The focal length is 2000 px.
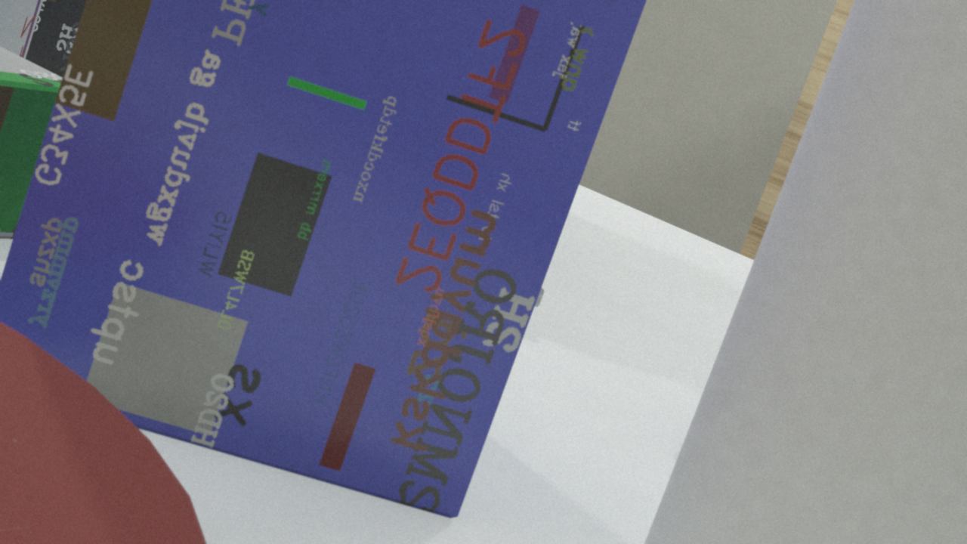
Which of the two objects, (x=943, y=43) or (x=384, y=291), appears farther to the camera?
(x=384, y=291)

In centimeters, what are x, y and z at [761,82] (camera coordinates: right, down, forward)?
(45.3, -30.8, 326.2)

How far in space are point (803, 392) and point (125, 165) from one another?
102 mm

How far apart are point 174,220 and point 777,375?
0.300 ft

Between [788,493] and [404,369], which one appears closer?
[788,493]

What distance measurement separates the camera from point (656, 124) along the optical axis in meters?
3.344

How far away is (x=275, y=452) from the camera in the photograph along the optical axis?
0.286 metres

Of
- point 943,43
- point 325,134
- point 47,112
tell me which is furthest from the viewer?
point 47,112

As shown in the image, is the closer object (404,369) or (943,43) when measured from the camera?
(943,43)

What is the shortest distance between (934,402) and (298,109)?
0.102 meters

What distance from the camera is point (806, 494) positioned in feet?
0.730

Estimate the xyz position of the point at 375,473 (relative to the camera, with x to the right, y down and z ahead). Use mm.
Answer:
(-16, 29, 289)

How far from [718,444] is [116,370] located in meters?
0.090

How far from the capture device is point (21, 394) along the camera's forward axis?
0.240m

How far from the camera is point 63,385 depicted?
24.4cm

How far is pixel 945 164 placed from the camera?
0.703ft

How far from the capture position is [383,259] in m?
0.281

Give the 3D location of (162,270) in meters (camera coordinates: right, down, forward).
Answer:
(-0.044, 0.000, 0.278)

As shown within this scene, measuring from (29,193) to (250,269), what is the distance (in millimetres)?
32

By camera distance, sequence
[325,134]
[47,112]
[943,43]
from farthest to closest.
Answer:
[47,112], [325,134], [943,43]

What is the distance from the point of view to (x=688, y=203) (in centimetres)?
332.4

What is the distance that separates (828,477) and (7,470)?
90 millimetres

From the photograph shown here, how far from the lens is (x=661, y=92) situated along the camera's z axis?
3.338 metres
